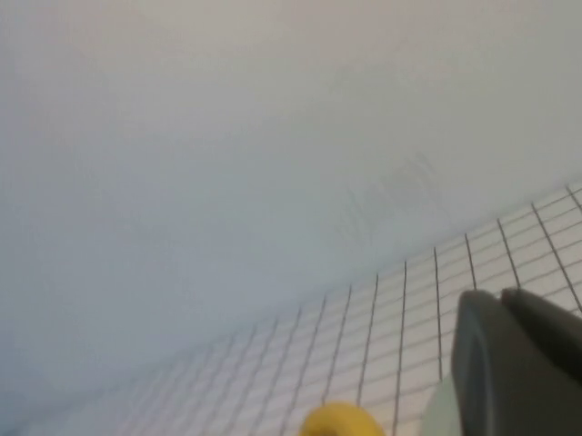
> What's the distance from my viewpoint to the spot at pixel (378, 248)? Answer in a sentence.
From the lens, the spot at pixel (378, 248) is about 0.857 meters away.
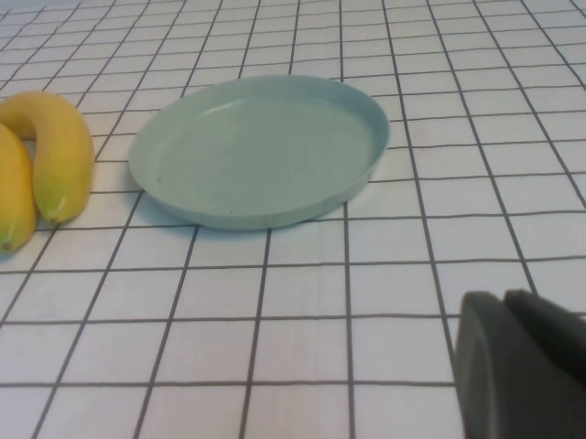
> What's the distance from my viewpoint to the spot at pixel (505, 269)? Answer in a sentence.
From the lens, the spot at pixel (505, 269) is about 0.312 meters away.
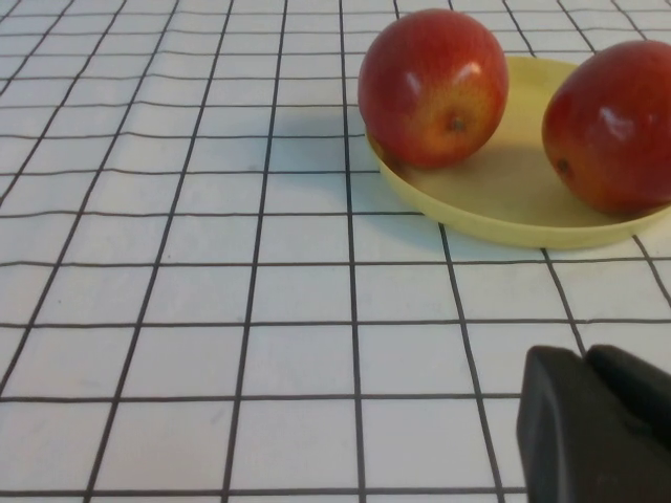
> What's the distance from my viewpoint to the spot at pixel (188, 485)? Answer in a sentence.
From the lens, the spot at pixel (188, 485) is about 0.230 meters away.
